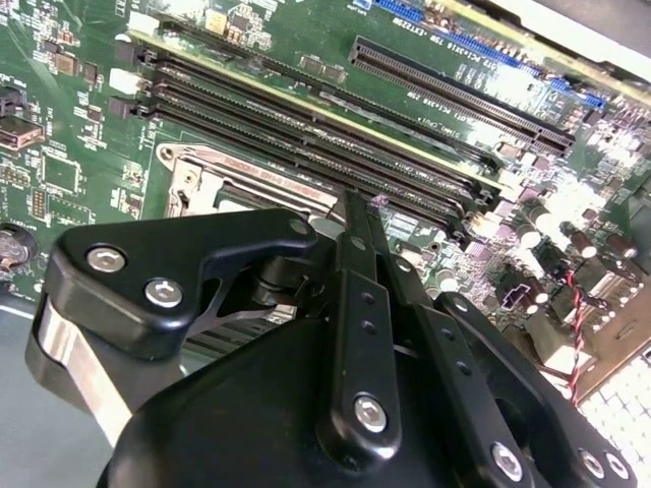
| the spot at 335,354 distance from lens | 7.3 cm |
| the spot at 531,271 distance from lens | 19.0 cm |
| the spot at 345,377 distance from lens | 6.7 cm |
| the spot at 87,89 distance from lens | 16.1 cm |
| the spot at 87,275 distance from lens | 6.7 cm |
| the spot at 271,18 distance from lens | 14.4 cm |
